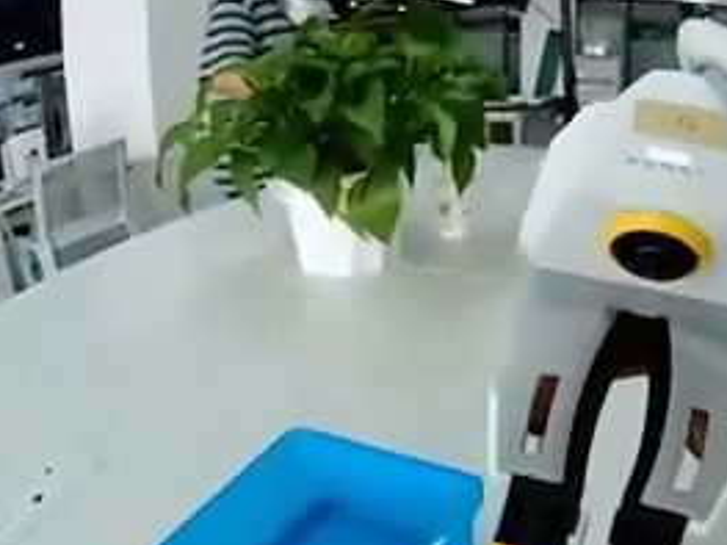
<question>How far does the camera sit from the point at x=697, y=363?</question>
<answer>roughly 6.1 in</answer>
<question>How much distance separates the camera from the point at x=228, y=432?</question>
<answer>roughly 16.7 in</answer>
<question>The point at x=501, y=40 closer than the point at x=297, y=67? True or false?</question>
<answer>false</answer>
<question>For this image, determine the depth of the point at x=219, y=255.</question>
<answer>roughly 35.1 in</answer>
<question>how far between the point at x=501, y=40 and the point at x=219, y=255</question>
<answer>roughly 194.6 in</answer>
